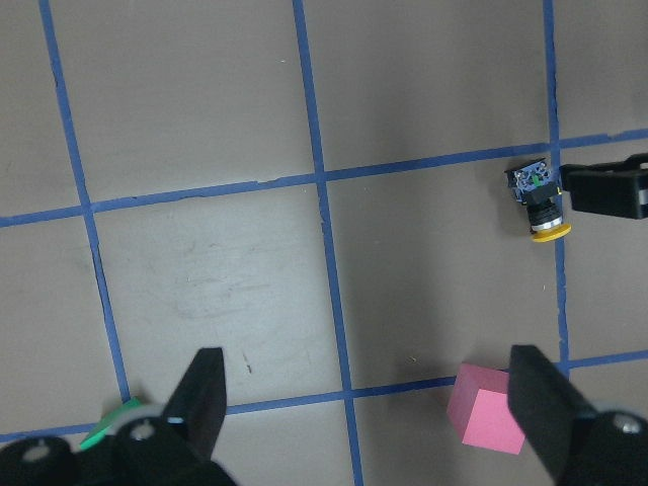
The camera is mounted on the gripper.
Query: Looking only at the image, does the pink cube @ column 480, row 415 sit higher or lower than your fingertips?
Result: Lower.
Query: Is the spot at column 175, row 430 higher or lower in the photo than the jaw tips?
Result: Lower.
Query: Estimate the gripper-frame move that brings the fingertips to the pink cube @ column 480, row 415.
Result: 127mm right, 190mm down, 271mm forward.
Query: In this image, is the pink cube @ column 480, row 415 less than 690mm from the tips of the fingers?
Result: Yes.
